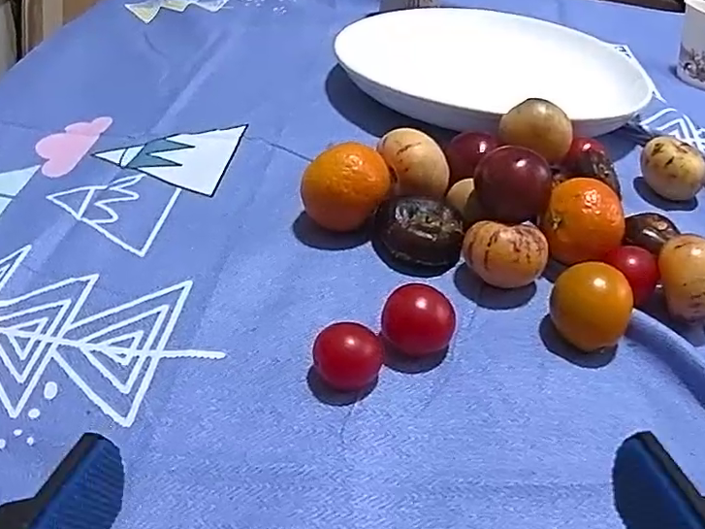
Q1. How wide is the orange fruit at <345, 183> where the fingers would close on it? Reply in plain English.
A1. Measured across, the orange fruit at <345, 183> comes to 5 centimetres.

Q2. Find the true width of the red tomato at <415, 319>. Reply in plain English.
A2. For the red tomato at <415, 319>, the width is 3 centimetres.

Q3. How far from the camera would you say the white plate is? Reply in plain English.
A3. From the viewpoint of this photo, the white plate is 49 centimetres away.

